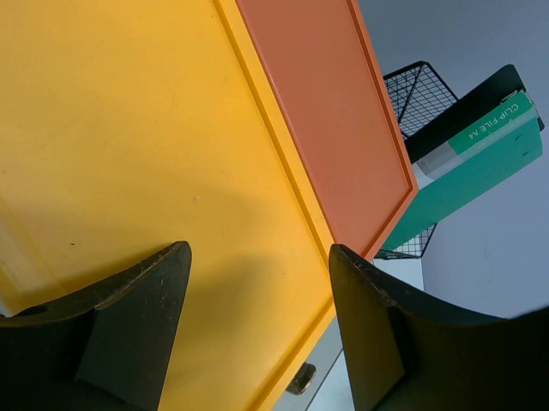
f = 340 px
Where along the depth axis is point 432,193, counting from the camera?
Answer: Estimated at 18 inches.
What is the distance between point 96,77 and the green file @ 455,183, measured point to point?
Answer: Estimated: 18 inches.
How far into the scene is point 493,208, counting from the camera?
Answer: Maybe 33 inches.
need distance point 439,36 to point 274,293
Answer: 33 inches
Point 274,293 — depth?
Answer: Maybe 7 inches.
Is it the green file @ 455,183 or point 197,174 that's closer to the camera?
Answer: Point 197,174 is nearer.
